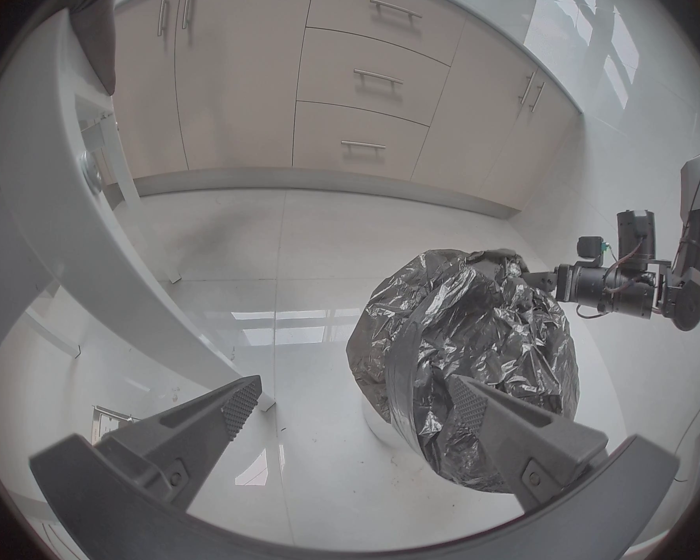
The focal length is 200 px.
Question: distance from camera to the spot at (231, 448)? Reply in plain English.
Answer: Maybe 0.239 metres.

Question: If I drew a straight line from the spot at (320, 129) to the spot at (231, 448), how long would it be? Reply in plain English.
Answer: My estimate is 0.824 metres.

Question: Report the point-to-point distance between the spot at (319, 360) and the spot at (194, 239). Reply in plain English.
Answer: Looks like 0.499 metres.

